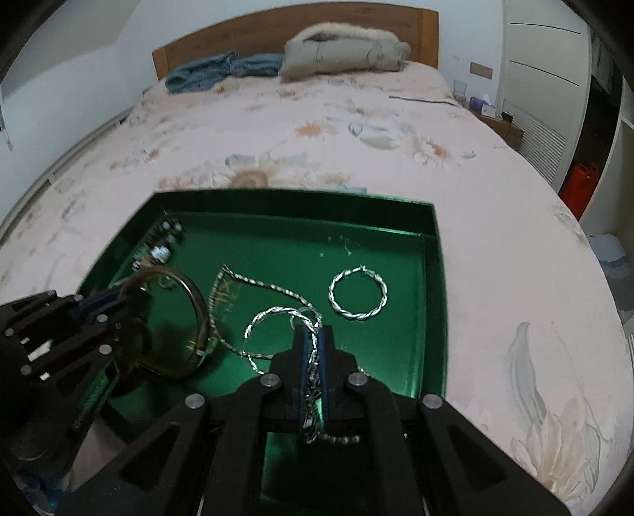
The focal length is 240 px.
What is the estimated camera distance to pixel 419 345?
133mm

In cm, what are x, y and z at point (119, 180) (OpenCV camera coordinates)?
(-41.2, -18.5, 36.8)

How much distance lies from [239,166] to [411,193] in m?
0.22

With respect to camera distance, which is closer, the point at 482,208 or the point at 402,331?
the point at 402,331

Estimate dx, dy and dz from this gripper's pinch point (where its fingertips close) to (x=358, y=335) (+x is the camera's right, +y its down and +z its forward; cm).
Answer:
(2.7, 0.5, 1.4)

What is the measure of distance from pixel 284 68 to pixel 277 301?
3.374ft

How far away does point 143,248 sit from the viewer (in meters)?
0.21

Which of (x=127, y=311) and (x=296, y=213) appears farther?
(x=296, y=213)

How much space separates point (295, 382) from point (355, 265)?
11.5 centimetres

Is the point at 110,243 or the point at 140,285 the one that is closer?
the point at 140,285

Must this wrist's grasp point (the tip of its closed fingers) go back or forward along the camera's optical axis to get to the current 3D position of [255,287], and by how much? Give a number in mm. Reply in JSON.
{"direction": "forward", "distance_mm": 45}

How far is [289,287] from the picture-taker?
6.74 inches

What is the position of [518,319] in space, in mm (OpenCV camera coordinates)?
(149, 38, 127)

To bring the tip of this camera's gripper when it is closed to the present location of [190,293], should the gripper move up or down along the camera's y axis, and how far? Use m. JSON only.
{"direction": "up", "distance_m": 0.020}

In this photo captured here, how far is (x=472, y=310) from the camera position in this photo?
5.51 inches

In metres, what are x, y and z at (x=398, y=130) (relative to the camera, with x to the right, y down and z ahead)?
(0.150, -0.241, 0.364)

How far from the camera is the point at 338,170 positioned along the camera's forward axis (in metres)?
0.27

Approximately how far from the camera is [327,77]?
748 millimetres

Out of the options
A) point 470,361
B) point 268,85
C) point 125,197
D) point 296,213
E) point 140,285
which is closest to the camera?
point 470,361

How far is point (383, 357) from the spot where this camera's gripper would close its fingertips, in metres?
0.04

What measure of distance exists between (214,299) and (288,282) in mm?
58

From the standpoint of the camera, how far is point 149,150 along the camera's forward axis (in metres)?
0.46

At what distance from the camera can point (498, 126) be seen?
2.656 feet

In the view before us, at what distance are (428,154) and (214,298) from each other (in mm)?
334

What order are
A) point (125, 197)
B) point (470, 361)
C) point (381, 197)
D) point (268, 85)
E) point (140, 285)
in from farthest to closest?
point (268, 85) → point (125, 197) → point (381, 197) → point (140, 285) → point (470, 361)

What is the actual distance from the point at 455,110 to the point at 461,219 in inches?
22.69

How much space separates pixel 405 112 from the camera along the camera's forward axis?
452mm
